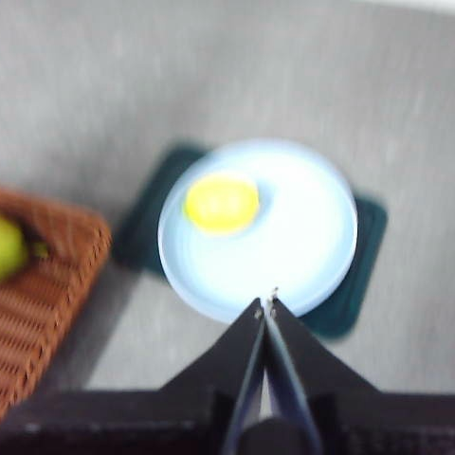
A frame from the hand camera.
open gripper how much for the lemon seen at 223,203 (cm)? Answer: 7.2 cm
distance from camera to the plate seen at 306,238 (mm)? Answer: 438 mm
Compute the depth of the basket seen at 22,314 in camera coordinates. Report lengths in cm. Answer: 42.0 cm
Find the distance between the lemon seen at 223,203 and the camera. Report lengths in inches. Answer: 16.2 in
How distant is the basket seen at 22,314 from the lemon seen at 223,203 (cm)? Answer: 22.5 cm
